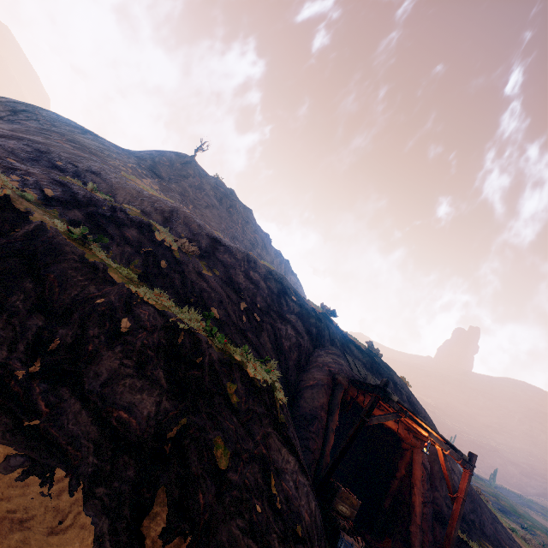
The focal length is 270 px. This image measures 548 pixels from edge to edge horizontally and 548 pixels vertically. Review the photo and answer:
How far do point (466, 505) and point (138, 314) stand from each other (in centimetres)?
1675

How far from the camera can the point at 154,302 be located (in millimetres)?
6496

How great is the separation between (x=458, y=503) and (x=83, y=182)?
809 inches

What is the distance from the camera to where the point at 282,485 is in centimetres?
456

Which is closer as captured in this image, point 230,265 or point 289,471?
point 289,471

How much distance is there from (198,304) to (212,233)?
799 centimetres

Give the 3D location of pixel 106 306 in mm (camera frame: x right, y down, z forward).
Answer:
(-3415, 655, 5590)

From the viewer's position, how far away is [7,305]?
15.0 feet

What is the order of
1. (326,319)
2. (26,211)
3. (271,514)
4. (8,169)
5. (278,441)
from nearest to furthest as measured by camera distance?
(271,514), (278,441), (26,211), (8,169), (326,319)

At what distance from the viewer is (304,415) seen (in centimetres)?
1013

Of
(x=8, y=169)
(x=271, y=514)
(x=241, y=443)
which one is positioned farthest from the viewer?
(x=8, y=169)

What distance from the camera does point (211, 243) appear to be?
1516 centimetres

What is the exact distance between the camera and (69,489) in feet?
9.98

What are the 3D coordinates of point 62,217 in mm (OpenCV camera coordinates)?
(-6343, -1685, 8234)

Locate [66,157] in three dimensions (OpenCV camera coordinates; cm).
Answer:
(-1130, -632, 1491)

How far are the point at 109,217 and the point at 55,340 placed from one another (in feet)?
21.7

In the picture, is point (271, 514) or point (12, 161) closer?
point (271, 514)

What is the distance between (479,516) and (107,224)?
798 inches

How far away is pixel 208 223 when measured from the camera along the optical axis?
30.3 m

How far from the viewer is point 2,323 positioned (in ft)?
14.1

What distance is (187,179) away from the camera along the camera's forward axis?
115 feet

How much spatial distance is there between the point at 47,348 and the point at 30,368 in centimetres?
45

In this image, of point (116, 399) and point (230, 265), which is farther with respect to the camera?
point (230, 265)
